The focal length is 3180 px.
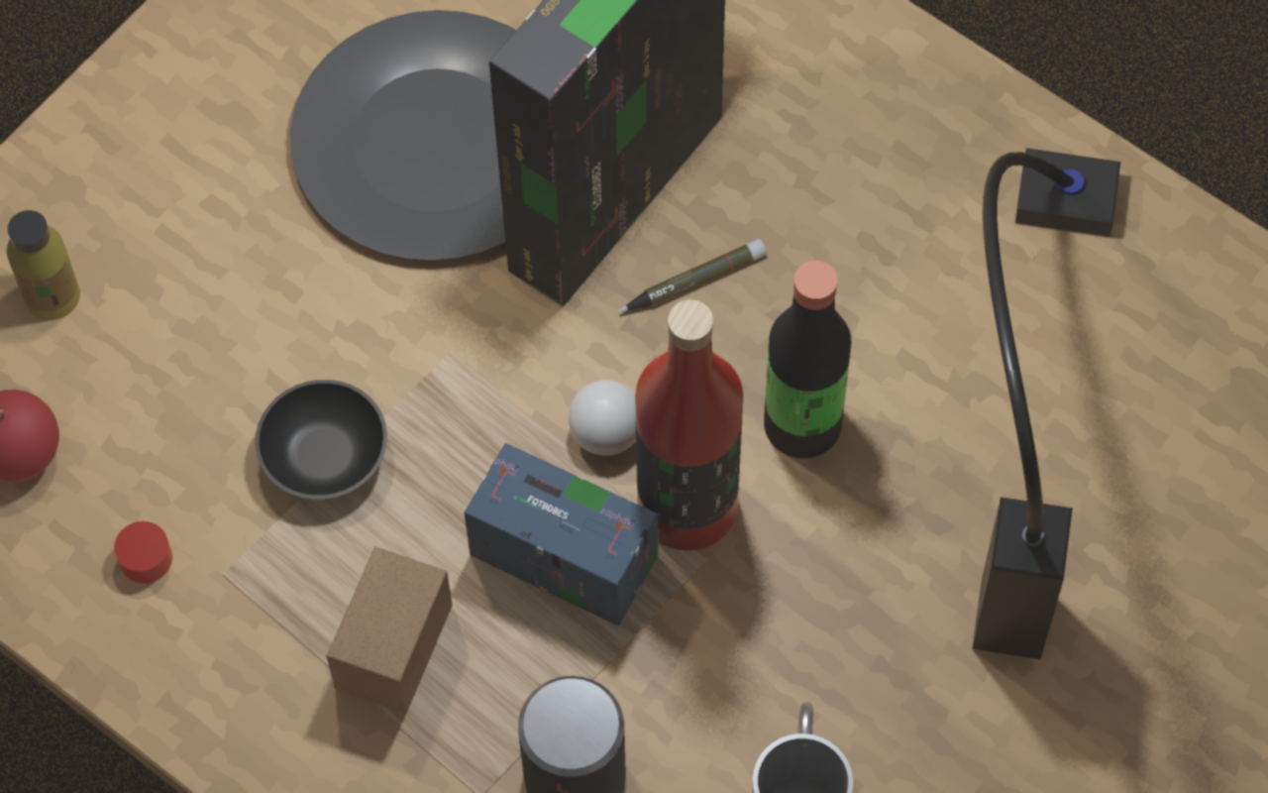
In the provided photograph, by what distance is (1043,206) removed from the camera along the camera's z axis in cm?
247.5

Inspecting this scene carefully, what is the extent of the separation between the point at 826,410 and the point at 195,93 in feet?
1.954

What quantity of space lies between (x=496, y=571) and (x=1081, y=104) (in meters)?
1.207

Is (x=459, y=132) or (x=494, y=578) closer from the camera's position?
(x=494, y=578)

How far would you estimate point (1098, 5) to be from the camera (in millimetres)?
3394

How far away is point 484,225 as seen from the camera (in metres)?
2.489

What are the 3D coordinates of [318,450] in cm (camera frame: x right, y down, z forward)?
(-23.9, 4.1, 241.1)

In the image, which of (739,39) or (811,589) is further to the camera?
(739,39)

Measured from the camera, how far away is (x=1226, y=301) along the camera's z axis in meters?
2.467

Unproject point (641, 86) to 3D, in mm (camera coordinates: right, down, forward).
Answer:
(5, -227, 2337)

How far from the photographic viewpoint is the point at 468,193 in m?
2.510

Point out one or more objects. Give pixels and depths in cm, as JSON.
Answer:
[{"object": "cylinder", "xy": [143, 552], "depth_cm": 235.5}]

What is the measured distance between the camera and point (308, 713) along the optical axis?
2.324 m

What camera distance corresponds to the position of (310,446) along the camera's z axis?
2.413 meters

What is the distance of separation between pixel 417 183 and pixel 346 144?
68mm

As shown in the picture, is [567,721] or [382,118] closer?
[567,721]

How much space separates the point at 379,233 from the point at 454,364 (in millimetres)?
125

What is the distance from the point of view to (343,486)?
2391 millimetres
